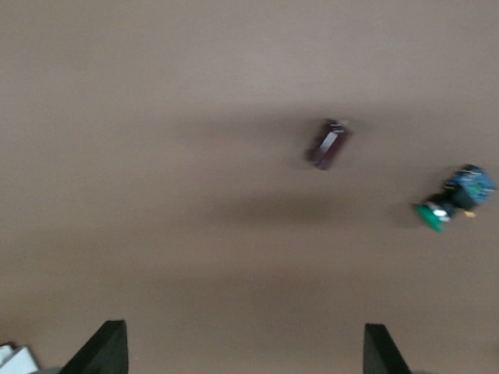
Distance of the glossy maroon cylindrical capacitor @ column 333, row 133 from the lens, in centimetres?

42cm

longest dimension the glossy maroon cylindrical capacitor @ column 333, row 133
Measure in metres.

0.05m

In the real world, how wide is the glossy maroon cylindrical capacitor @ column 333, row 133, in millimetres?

29mm

